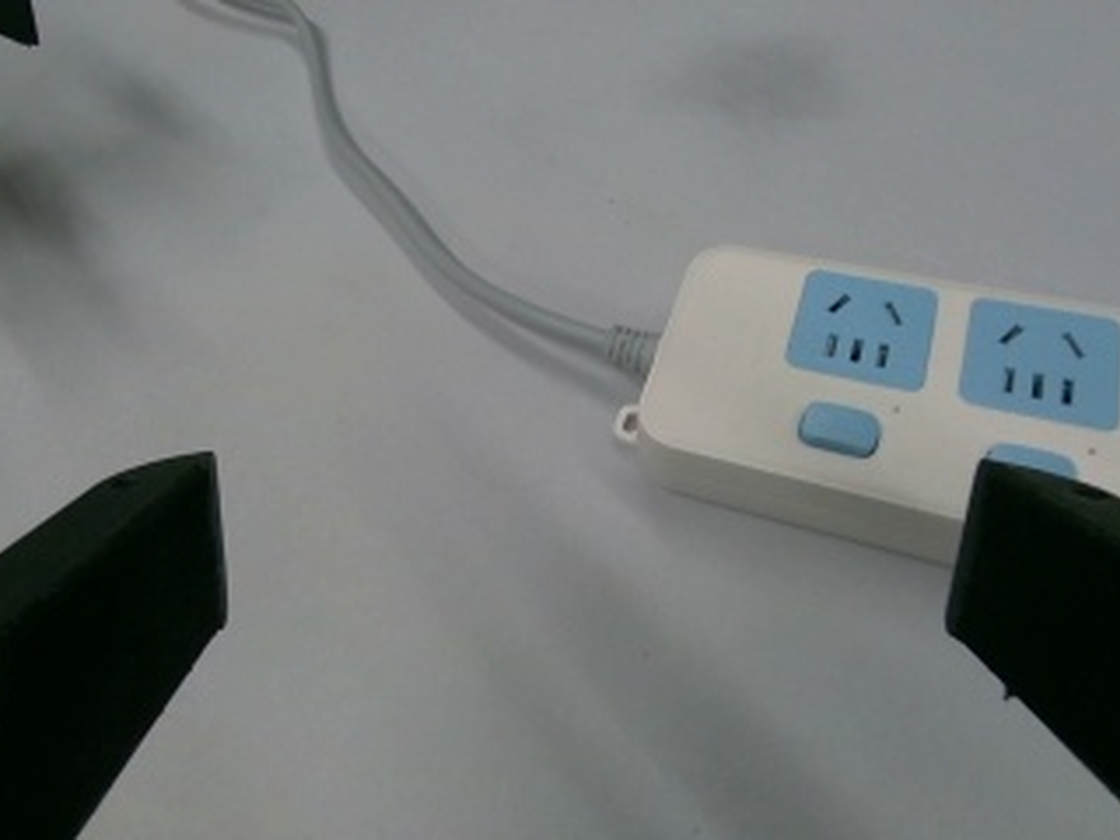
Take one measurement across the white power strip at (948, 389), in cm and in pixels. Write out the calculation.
Real span ≈ 7.1 cm
Endpoints: (922, 555), (965, 289)
Apparent span = √((965 - 922)² + (555 - 289)²) = 269 px
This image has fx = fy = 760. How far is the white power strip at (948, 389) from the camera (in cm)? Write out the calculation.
Distance = focal length × real span / apparent span = 760 × 7.1 / 269 = 20.1 cm
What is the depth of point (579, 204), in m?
0.283
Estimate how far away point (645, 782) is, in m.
0.183
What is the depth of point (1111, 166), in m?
0.245
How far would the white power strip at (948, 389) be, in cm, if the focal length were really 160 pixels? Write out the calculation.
Distance = focal length × real span / apparent span = 160 × 7.1 / 269 = 4.2 cm
